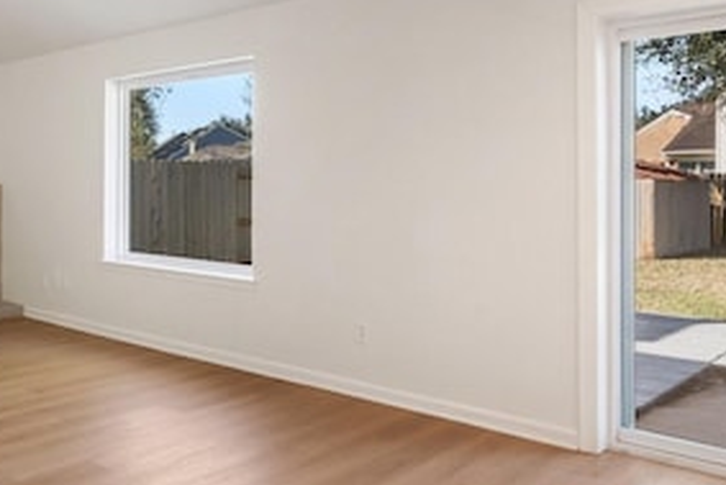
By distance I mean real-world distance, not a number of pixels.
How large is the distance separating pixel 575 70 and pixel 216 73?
274 cm

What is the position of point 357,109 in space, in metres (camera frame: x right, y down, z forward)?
(-0.04, -0.77, 4.31)

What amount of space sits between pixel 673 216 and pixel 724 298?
42 centimetres

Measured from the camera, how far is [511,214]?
3733mm

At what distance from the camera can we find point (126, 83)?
5906 mm

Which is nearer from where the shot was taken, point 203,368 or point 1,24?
point 203,368

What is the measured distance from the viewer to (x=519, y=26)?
3657 millimetres

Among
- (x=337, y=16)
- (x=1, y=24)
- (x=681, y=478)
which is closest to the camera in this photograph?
(x=681, y=478)

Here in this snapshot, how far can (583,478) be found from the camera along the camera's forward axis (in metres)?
3.24

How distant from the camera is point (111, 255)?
6019 millimetres

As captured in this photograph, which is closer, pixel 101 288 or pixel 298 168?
pixel 298 168

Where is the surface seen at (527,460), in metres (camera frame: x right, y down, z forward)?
(0.72, 0.95, 3.43)

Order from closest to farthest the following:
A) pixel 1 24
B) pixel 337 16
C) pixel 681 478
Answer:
pixel 681 478, pixel 337 16, pixel 1 24

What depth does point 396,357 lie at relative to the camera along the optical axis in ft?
13.9

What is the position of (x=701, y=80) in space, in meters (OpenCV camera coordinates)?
(1.48, -0.71, 3.38)

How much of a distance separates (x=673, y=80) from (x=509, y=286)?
1200 mm

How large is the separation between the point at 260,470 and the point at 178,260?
281 centimetres

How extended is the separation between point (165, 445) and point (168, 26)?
3.08 m

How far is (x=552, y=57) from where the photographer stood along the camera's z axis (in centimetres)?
356

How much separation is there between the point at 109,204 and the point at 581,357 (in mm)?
3996

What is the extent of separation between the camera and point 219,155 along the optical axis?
5.50 meters

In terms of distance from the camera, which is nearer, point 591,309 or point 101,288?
point 591,309

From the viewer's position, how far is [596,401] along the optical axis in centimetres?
352
